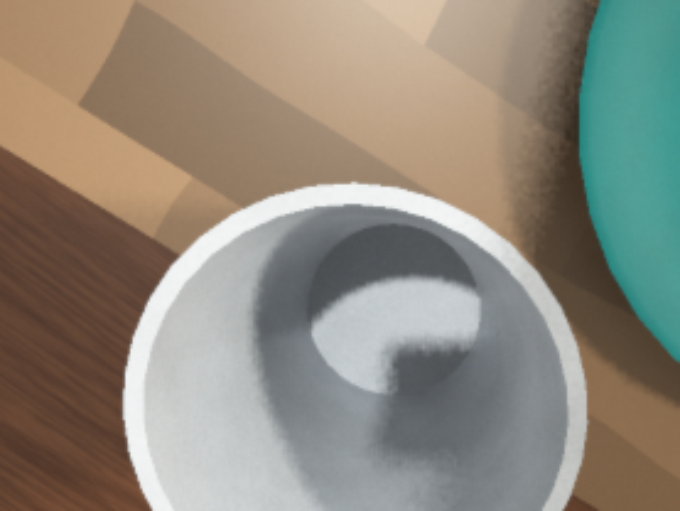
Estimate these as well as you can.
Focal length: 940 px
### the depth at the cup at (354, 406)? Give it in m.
0.237 meters

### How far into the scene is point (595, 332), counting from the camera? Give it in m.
0.245 meters

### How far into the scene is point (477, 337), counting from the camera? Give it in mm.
242 millimeters

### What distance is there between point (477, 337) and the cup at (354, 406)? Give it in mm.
37 millimeters

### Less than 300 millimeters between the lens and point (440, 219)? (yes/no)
Yes

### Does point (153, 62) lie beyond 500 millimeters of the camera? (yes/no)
No

